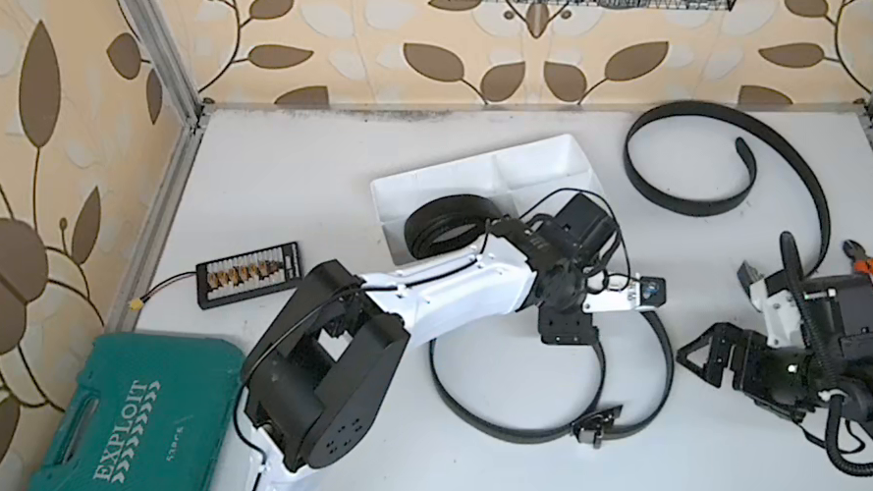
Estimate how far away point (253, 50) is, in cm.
117.6
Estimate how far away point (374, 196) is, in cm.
101.8
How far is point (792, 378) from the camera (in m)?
0.71
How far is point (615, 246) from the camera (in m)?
0.78
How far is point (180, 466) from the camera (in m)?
0.81
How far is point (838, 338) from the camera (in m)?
0.66
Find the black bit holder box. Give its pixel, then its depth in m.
(274, 270), 1.015 m
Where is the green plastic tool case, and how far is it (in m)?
(140, 483), 0.803 m
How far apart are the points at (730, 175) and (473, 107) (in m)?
0.44
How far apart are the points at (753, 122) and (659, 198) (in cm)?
23.2
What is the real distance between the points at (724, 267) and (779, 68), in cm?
38.8
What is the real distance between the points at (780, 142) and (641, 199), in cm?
25.3
